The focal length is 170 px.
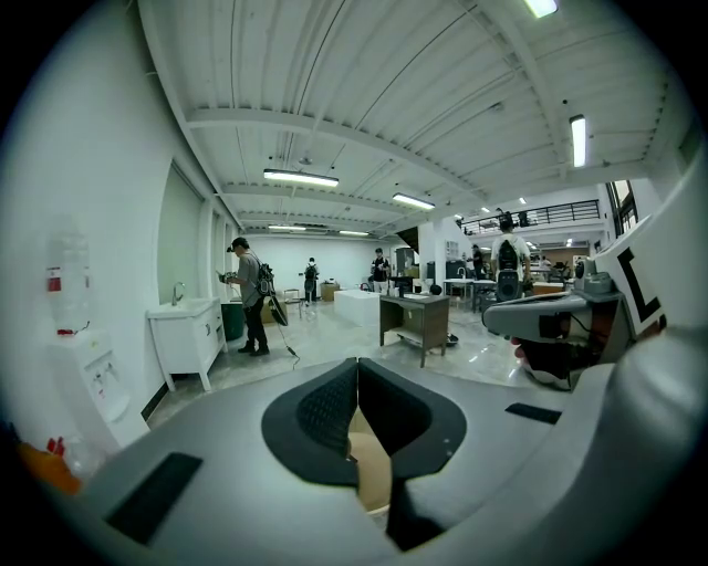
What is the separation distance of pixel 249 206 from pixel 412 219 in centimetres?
489.7

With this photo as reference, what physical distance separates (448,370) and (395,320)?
1064 millimetres

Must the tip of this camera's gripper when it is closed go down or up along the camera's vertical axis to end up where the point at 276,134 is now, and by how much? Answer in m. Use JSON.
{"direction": "up", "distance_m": 1.969}

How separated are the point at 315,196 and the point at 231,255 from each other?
2.963m

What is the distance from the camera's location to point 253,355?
1.979 metres

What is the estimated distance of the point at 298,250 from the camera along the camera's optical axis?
540.3 centimetres

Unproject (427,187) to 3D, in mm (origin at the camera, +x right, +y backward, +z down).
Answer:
(1640, -3340, -2025)

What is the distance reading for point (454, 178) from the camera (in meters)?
2.688

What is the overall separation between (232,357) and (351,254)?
15.629 ft

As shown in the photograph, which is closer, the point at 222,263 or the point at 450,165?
the point at 450,165

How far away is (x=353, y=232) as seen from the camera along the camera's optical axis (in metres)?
5.558

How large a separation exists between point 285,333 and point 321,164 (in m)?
3.107

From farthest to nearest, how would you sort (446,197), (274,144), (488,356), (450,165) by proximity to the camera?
(446,197) → (450,165) → (274,144) → (488,356)

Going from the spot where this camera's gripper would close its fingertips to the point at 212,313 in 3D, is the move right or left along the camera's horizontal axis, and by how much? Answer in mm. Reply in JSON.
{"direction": "left", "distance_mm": 1746}

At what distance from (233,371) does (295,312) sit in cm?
302.8

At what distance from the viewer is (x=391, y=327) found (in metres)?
2.424

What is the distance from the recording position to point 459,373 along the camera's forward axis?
1.482m

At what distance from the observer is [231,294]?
4164 mm

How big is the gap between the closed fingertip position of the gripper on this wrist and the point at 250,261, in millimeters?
2181

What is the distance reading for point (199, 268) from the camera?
2406 mm

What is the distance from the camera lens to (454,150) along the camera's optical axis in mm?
2017

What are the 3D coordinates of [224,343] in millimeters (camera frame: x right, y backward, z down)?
(-1872, -1932, 956)

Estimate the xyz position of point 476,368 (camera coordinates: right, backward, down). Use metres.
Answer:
(1.363, -1.492, 1.039)

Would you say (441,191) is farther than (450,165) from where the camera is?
Yes

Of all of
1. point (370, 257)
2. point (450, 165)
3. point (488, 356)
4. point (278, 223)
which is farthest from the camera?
point (370, 257)

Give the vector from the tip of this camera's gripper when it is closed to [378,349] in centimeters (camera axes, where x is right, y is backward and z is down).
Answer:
(32.9, -211.7, 98.2)

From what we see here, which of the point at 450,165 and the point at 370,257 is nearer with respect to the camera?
the point at 450,165
